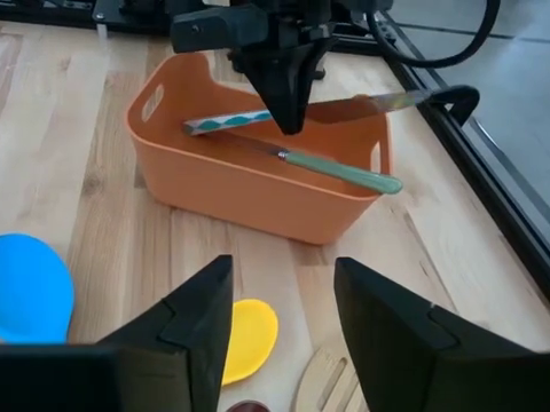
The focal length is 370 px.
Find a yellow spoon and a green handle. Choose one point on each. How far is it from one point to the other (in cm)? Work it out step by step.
Yellow spoon: pixel (253, 335), depth: about 25.1 cm
Green handle: pixel (372, 181), depth: about 26.2 cm
Gap in the image plane: about 13.4 cm
Depth gap = 26.2 - 25.1 = 1.1 cm
Total distance = sqrt(gap in the image plane^2 + depth gap^2) = sqrt(13.4^2 + 1.1^2) = 13.4 cm
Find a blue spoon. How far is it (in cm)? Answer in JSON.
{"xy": [18, 286], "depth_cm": 23.7}
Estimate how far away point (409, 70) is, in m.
0.536
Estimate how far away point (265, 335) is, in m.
0.251
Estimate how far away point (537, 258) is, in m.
0.339
